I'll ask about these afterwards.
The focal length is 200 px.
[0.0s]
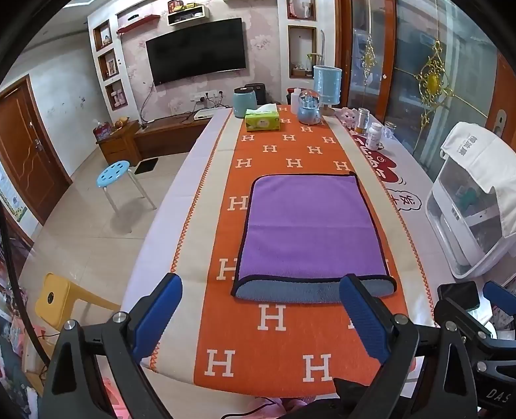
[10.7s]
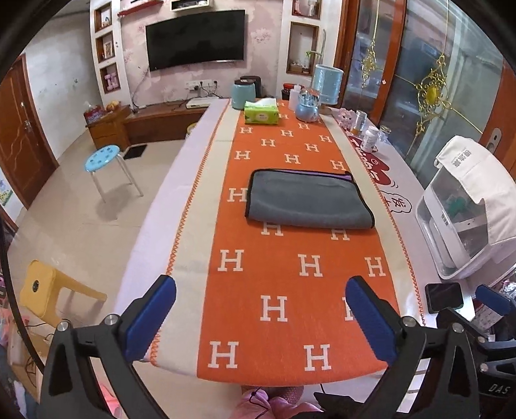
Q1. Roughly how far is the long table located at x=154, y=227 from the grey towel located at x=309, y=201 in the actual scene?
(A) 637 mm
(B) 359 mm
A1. B

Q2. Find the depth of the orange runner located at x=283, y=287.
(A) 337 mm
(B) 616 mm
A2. A

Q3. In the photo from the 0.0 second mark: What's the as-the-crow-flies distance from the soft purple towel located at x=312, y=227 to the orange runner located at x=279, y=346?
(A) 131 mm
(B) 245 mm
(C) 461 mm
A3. B

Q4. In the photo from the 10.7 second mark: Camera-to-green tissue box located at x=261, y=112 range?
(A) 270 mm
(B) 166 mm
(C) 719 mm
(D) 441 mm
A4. C

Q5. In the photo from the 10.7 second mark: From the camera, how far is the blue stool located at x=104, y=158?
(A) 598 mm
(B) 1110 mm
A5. B

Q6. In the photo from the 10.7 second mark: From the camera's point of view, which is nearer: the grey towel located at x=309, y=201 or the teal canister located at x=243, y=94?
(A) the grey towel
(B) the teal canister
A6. A

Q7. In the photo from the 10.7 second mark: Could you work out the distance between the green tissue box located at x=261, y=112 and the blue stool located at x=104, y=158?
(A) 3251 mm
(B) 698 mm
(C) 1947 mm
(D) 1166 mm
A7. D

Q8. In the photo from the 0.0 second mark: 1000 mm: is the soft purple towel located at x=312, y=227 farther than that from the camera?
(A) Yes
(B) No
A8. B

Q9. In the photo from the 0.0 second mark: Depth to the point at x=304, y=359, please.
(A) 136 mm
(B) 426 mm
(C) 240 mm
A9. C

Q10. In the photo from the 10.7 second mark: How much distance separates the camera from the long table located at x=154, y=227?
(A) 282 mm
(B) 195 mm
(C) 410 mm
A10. C

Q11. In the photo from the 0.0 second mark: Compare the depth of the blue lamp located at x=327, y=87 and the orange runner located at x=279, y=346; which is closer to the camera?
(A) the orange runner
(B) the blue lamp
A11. A

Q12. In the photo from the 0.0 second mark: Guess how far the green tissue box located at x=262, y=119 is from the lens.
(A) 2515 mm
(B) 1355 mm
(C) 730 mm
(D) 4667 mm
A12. C

